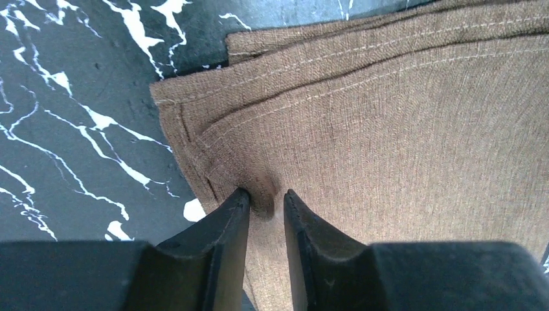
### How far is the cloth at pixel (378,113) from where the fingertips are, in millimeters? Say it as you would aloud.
Seventy-two millimetres

